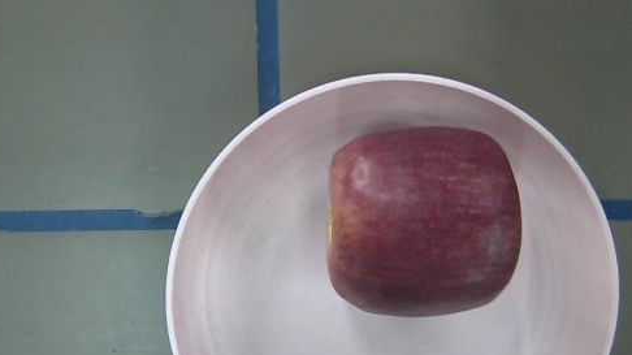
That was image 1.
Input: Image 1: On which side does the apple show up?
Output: Right
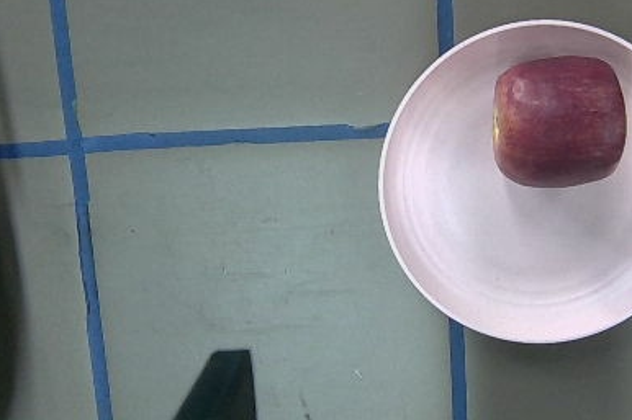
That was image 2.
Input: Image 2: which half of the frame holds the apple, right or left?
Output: Right
